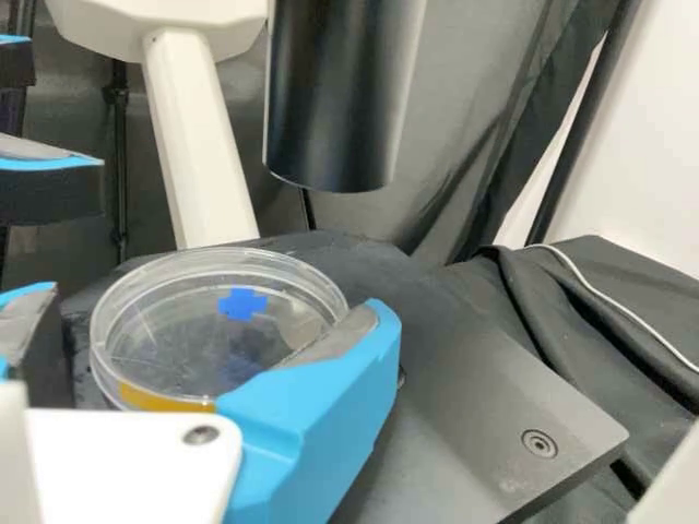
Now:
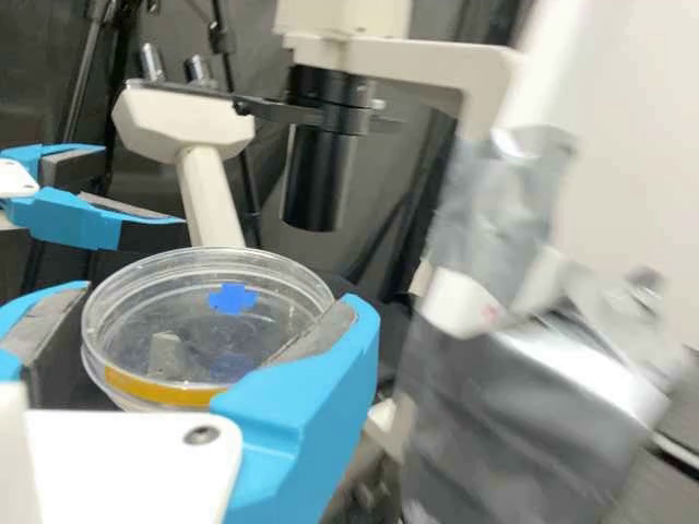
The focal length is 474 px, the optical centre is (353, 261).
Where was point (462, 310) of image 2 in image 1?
out of view
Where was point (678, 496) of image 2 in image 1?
out of view
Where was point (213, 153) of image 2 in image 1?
[196, 42]
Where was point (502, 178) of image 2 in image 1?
out of view
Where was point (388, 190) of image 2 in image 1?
[477, 107]
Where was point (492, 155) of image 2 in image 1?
out of view
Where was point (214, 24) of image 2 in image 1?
out of view
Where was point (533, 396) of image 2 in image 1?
out of view
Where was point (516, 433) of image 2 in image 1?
out of view
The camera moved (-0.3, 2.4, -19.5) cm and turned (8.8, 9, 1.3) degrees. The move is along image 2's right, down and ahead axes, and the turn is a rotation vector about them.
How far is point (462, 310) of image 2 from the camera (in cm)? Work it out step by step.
Match in image 1: out of view, so can't triangulate
Depth by eye ≈ 20.5 cm
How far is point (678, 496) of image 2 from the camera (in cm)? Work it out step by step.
Match in image 1: out of view, so can't triangulate
Depth by eye ≈ 30.8 cm
